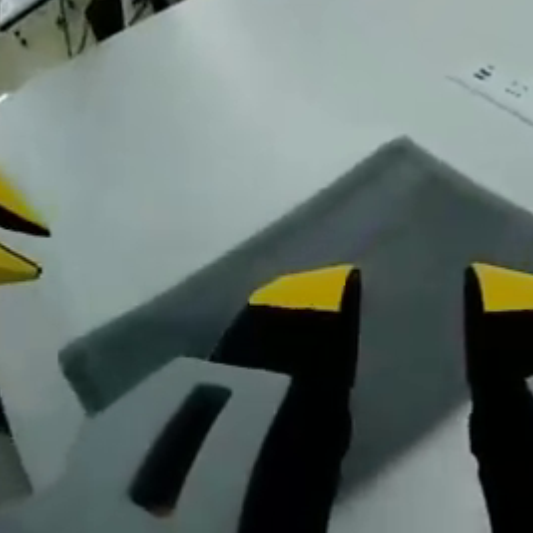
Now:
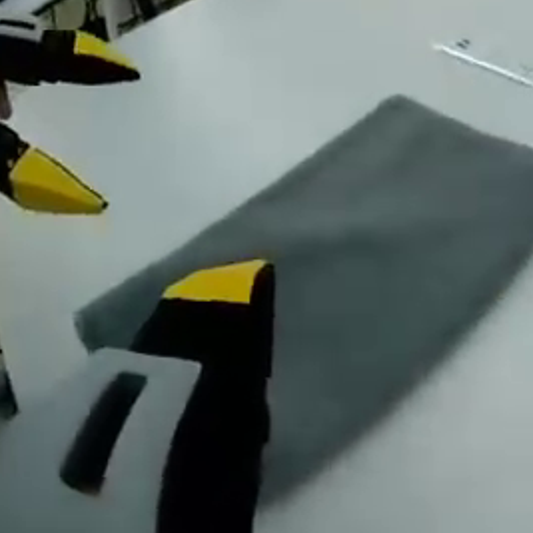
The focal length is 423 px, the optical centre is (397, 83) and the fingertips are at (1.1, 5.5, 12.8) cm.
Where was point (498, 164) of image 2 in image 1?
[500, 230]
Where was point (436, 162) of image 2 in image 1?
[435, 222]
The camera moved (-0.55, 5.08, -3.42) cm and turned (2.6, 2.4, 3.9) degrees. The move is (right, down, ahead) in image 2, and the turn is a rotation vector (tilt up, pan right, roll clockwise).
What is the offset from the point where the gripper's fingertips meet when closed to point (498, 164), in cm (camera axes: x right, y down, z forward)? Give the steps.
In image 1: (500, 230)
Lens distortion: significant, but it mostly cancels in the depth
Corrected for the turn = (500, 230) rotated by (-2.6, -2.4, -3.9) degrees = (493, 243)
Parallax in y = 243 - 164 = 79 px
Pixels from centre = 243 - 83 = 160 px
Depth = (focal length * move down - pixels from centre * move ahead) / parallax = (423 * 5.08 - 160 * (-3.42)) / 79 = (2148.84 - (-547.2)) / 79 = 2696.04 / 79 = 34.1 cm
Right of the camera ≈ 8.4 cm
Down from the camera ≈ 6.8 cm
Offset = (right, down, depth) - fingertips = (8.4, 6.8, 34.1) - (1.1, 5.5, 12.8) = (7.3, 1.3, 21.3) cm
Between the fingers? no
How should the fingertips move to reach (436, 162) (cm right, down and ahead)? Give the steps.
In image 1: (435, 222)
Lens distortion: small
Corrected for the turn = (435, 222) rotated by (-2.6, -2.4, -3.9) degrees = (428, 241)
Parallax in y = 241 - 162 = 79 px
Pixels from centre = 241 - 83 = 158 px
Depth = (focal length * move down - pixels from centre * move ahead) / parallax = (423 * 5.08 - 158 * (-3.42)) / 79 = (2148.84 - (-540.36)) / 79 = 2689.2 / 79 = 34.0 cm
Right of the camera = (x - centre x) * depth / focal length = (436 - 397) * 34.0 / 423 = 3.1 cm
Down from the camera = (y - centre y) * depth / focal length = (162 - 83) * 34.0 / 423 = 6.3 cm
Offset = (right, down, depth) - fingertips = (3.1, 6.3, 34.0) - (1.1, 5.5, 12.8) = (2.0, 0.8, 21.2) cm
Between the fingers? no
